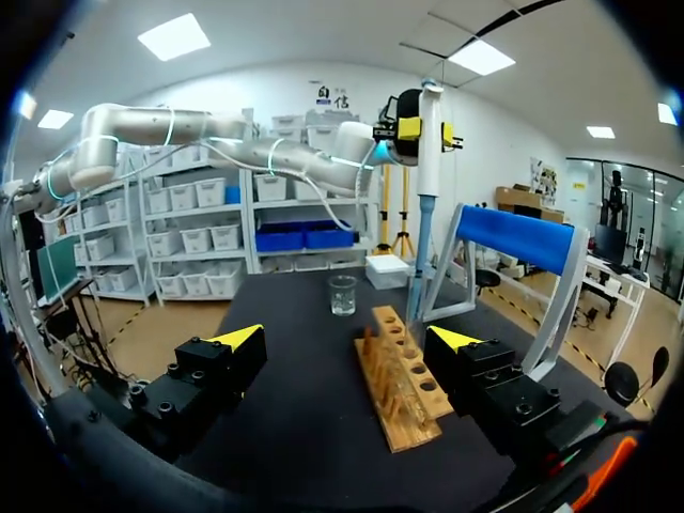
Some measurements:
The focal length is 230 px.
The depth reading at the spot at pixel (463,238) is forty-two centimetres.
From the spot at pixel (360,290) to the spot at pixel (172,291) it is two hundred eleven centimetres.
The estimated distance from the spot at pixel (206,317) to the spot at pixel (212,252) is sixty centimetres.
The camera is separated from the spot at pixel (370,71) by two hundred seven centimetres.
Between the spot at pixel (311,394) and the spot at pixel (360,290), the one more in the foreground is the spot at pixel (311,394).
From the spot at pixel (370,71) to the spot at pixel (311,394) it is two hundred ninety-eight centimetres.
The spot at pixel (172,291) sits one hundred seventy-four centimetres from the camera.
